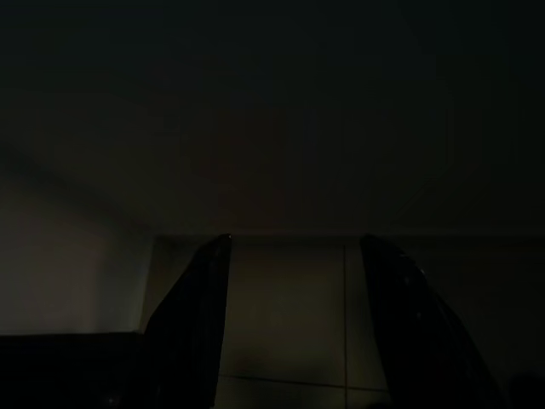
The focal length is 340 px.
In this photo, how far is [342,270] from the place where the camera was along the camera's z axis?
0.705 meters

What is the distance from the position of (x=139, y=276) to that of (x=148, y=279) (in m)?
0.030

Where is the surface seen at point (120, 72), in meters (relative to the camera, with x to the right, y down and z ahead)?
(-0.111, -0.096, 0.245)

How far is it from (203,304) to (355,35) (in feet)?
0.638

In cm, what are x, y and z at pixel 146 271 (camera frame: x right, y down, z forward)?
(-25.7, 13.5, 68.5)

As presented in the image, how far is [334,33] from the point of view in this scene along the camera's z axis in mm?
207

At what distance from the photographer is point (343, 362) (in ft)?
2.078

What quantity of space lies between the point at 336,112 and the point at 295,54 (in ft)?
0.241

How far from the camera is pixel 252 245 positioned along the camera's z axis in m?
0.765

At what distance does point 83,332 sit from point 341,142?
47.2cm

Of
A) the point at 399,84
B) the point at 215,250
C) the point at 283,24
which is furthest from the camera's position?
the point at 399,84

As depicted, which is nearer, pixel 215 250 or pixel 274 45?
pixel 215 250

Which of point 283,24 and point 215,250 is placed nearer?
point 215,250

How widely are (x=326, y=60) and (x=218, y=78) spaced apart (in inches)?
3.12

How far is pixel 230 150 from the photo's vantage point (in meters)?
0.353

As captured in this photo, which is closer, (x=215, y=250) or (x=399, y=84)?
(x=215, y=250)

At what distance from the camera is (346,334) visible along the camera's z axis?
65.2 cm

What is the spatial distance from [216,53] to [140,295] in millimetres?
570

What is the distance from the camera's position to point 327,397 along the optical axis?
24.26 inches

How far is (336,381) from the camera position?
0.623 metres

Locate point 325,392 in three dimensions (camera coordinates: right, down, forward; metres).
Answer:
(0.097, 0.346, 0.620)

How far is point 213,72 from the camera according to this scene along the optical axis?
0.795 ft

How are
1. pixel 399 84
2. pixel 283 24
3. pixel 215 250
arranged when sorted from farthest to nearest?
pixel 399 84 → pixel 283 24 → pixel 215 250
